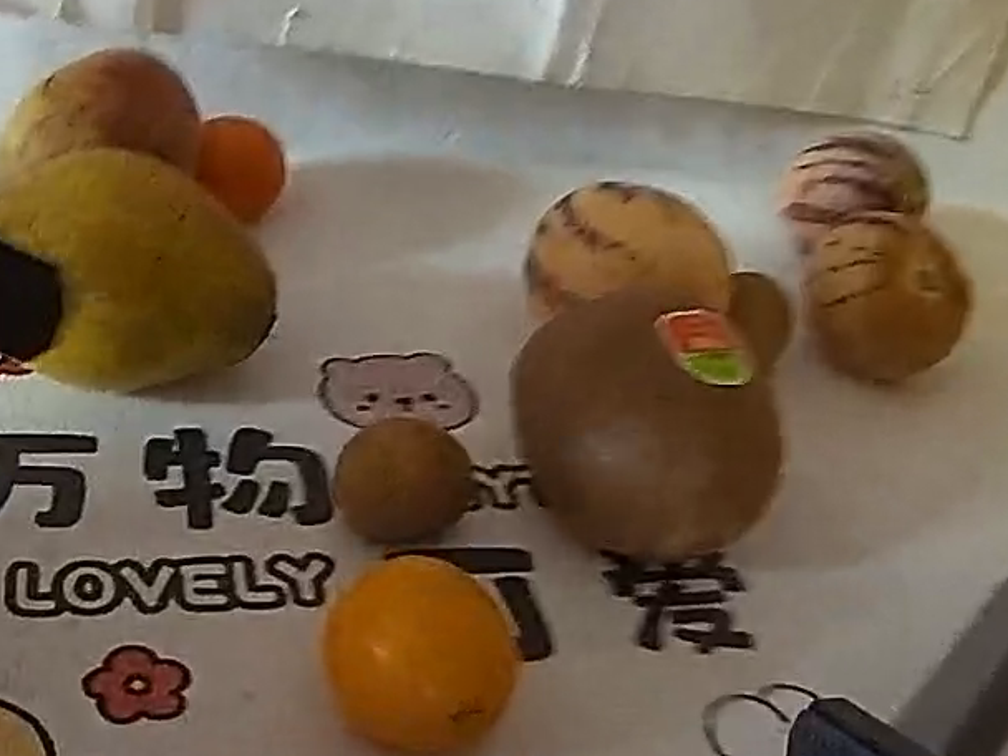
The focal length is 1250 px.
[request] Seen from the camera, does reaching the kiwi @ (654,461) from its left put the hand between the small orange @ (423,657) and the kiwi?
1. no 2. yes
[reply] 2.
[request] Were this image turned on its side counterclockwise, would the kiwi be shown above or below the small orange @ (423,657)?
1. above 2. below
[reply] 1.
[request] If this photo were rotated 180 degrees, would the yellow fruit @ (166,282) end up left of centre?
1. no 2. yes
[reply] 1.
